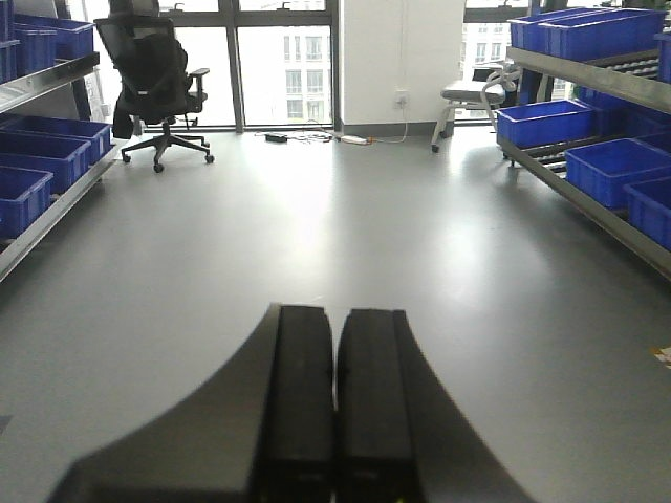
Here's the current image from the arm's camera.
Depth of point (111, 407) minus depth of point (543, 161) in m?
Approx. -1.31 meters
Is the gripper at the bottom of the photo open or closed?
The gripper looks closed or nearly closed, with only a thin gap between its fingers.
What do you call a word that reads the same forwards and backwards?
A palindrome
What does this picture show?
It shows a room with a smooth grey floor, shelves of blue containers on both sides, chairs near the windows at the back, and a dark gripper in the foreground.
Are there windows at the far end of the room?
Yes, there are windows along the far wall.
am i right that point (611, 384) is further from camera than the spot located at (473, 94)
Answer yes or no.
No
